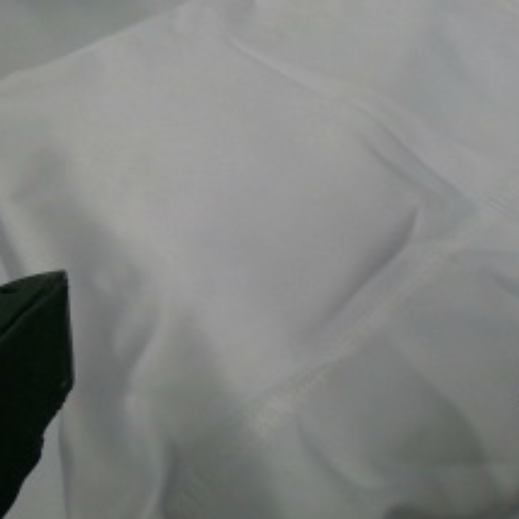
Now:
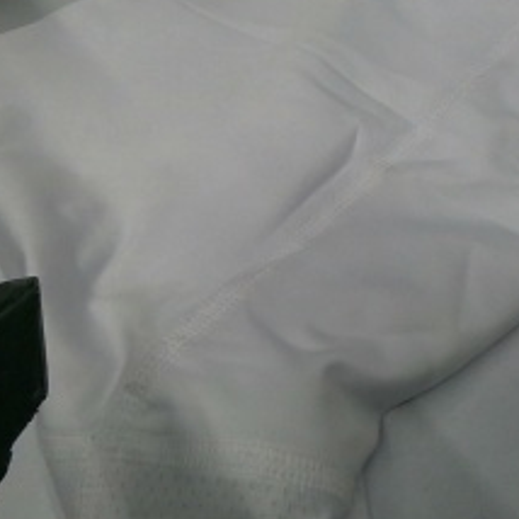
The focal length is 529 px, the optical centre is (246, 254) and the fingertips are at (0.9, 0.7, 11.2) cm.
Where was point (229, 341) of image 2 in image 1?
[279, 468]
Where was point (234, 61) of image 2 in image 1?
[283, 115]
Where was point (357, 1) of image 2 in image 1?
[418, 54]
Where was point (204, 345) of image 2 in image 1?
[252, 470]
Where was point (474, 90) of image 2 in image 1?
out of view
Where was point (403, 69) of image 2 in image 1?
[468, 139]
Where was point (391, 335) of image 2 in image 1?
[456, 468]
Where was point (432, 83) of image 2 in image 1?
[500, 161]
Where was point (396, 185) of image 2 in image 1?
[459, 278]
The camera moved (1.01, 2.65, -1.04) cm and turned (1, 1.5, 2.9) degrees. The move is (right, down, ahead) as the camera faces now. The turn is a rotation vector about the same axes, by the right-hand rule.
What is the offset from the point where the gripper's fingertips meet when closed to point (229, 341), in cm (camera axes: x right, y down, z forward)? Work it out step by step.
Same point in image 1: (279, 468)
Lens distortion: small
Without the rotation = (279, 468) rotated by (-1, -1.5, -2.9) degrees = (276, 477)
Disparity in y = 477 − 341 = 136 px
Pixels from centre = 477 − 254 = 223 px
Depth = (focal length × move down − pixels from centre × move ahead) / disparity = (529 × 2.65 − 223 × (-1.04)) / 136 = (1401.85 − (-231.92)) / 136 = 1633.77 / 136 = 12.0 cm
Right of the camera = (x − centre x) × depth / focal length = (229 − 246) × 12.0 / 529 = -0.4 cm
Down from the camera = (y − centre y) × depth / focal length = (341 − 254) × 12.0 / 529 = 2.0 cm
Offset = (right, down, depth) − fingertips = (-0.4, 2.0, 12.0) − (0.9, 0.7, 11.2) = (-1.3, 1.3, 0.8) cm
Between the fingers? maybe
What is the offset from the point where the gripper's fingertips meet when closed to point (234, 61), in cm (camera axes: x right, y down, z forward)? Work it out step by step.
Same point in image 1: (283, 115)
Lens distortion: small
Without the rotation = (283, 115) rotated by (-1, -1.5, -2.9) degrees = (262, 124)
Disparity in y = 124 − 61 = 63 px
Pixels from centre = 124 − 254 = -130 px
Depth = (focal length × move down − pixels from centre × move ahead) / disparity = (529 × 2.65 − (-130) × (-1.04)) / 63 = (1401.85 − 135.2) / 63 = 1266.65 / 63 = 20.1 cm
Right of the camera = (x − centre x) × depth / focal length = (234 − 246) × 20.1 / 529 = -0.5 cm
Down from the camera = (y − centre y) × depth / focal length = (61 − 254) × 20.1 / 529 = -7.3 cm
Offset = (right, down, depth) − fingertips = (-0.5, -7.3, 20.1) − (0.9, 0.7, 11.2) = (-1.4, -8.0, 8.9) cm
Between the fingers? no
